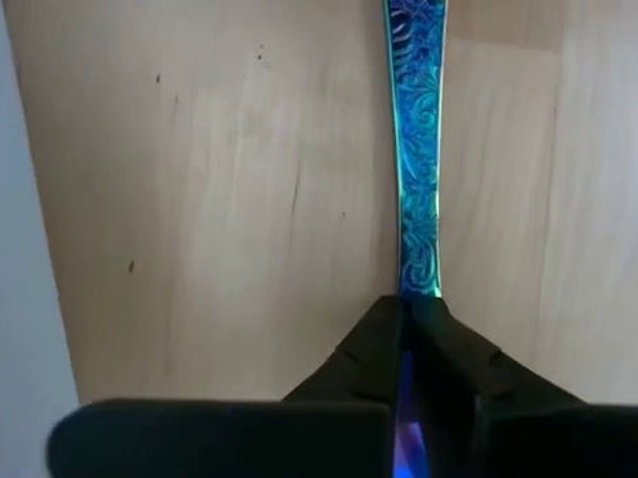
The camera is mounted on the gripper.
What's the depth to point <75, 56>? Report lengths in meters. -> Looks like 0.10 m.
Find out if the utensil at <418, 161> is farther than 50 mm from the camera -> Yes.
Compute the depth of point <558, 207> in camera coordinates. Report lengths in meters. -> About 0.10 m.
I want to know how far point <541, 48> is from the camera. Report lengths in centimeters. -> Maybe 10 cm.
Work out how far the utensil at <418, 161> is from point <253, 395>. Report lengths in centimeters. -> It's about 6 cm.
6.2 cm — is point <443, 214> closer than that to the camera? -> No.
